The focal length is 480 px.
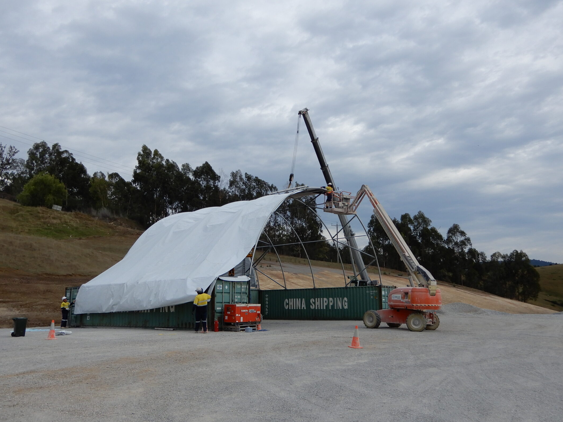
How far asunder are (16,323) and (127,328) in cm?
798

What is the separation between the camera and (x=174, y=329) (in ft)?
77.6

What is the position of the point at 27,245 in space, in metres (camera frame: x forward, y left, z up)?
(48.24, 25.23, -3.40)

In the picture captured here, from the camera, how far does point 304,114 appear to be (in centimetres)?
3701

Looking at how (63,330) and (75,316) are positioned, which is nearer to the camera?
(63,330)

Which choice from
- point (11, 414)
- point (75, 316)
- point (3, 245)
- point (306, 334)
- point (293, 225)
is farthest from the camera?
point (293, 225)

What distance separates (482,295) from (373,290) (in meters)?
41.1

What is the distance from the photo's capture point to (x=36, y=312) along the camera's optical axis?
3202cm

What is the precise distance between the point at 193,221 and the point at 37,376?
21399 millimetres

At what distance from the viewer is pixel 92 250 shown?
175ft

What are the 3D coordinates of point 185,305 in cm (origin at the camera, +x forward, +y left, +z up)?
(2338, 465, -459)

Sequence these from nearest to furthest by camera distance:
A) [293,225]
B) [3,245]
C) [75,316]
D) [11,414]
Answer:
[11,414], [75,316], [3,245], [293,225]

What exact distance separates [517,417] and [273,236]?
232 ft

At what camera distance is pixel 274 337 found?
18070 millimetres

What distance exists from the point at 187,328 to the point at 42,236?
4162cm

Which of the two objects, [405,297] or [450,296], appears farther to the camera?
[450,296]

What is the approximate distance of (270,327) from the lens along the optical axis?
25.2m

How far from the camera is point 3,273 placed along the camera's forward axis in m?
41.0

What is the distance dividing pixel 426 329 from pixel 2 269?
36.4m

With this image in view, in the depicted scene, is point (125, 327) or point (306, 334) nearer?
point (306, 334)

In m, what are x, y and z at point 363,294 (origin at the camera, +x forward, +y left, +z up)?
(28.25, -4.84, -4.98)

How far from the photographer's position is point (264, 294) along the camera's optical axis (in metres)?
33.5

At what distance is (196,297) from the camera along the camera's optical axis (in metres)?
20.6
